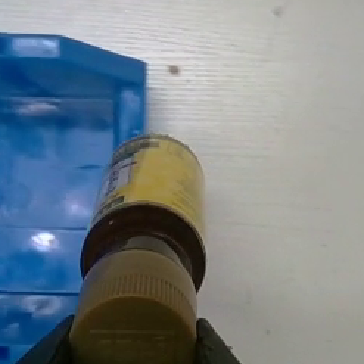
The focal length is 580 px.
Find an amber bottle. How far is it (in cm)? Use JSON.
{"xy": [151, 192], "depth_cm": 18.5}
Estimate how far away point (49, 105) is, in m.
0.36
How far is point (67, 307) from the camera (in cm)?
35.6
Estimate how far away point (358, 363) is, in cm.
39.0
